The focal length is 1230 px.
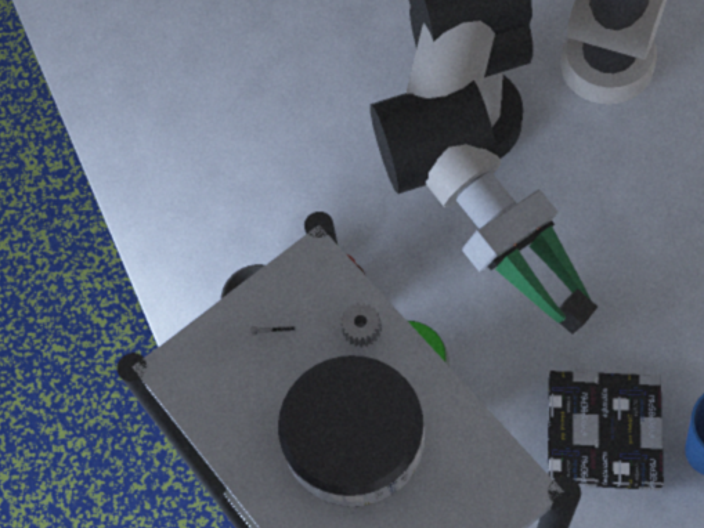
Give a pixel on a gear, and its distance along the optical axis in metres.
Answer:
(357, 318), 0.762 metres

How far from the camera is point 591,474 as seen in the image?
1.31 m

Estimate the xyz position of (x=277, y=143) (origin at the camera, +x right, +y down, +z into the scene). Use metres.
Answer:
(-0.094, -0.152, 1.544)

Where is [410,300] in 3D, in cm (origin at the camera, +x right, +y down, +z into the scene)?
(6.8, 4.3, 144.2)

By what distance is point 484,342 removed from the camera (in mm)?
1413

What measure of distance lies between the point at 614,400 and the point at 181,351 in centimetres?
70.4

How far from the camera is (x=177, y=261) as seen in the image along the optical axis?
148.6 cm

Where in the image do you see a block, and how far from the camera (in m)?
(577, 311), 1.259 m

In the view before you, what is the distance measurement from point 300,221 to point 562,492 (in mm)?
823

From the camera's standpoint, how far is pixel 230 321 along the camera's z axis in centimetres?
77.7

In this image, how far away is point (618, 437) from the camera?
1.33 m

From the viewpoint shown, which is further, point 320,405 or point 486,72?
point 486,72

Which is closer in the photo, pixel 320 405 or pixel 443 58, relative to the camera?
pixel 320 405

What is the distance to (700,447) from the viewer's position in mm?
1243

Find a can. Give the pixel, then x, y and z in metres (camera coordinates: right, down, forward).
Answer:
(352, 430), at (0.000, 0.096, 0.705)

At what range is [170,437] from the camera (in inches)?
34.59

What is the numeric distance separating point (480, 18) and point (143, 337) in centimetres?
121.6

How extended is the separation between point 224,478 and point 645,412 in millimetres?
722

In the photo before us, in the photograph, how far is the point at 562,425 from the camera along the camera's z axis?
1.34 metres
